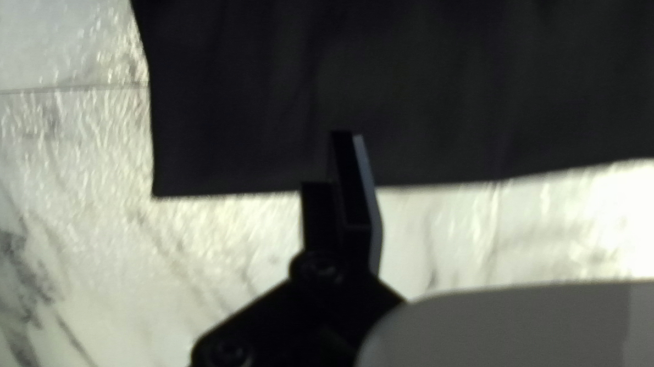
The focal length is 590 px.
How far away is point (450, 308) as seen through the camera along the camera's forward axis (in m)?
0.08

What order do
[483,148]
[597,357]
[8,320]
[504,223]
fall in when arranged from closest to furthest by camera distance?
[597,357] < [483,148] < [504,223] < [8,320]

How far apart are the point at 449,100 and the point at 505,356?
0.640 feet

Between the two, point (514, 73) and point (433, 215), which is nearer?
point (514, 73)

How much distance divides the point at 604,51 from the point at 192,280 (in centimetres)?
22.6

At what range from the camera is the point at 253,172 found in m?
0.29

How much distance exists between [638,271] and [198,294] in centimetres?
22.2

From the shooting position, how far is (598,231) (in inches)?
11.50

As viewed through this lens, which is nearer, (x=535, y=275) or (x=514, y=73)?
(x=514, y=73)

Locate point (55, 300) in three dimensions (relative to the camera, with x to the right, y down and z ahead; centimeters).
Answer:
(-15.9, 6.9, 34.4)

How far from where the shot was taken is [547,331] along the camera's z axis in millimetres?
80

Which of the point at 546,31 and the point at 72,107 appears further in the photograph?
the point at 72,107

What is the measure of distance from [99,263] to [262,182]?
11.2 cm

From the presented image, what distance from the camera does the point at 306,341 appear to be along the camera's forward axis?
103 mm

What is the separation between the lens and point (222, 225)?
0.31 meters

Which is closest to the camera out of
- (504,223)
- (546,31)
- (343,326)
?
(343,326)

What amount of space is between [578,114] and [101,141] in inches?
8.58

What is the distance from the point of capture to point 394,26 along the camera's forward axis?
247mm

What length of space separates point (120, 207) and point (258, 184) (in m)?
0.08

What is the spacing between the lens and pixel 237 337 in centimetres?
10.0

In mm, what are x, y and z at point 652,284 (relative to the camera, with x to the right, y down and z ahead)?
(45, 14, 88)

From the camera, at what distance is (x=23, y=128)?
289mm

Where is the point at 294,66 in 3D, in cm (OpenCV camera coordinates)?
(-1.4, -5.1, 25.9)
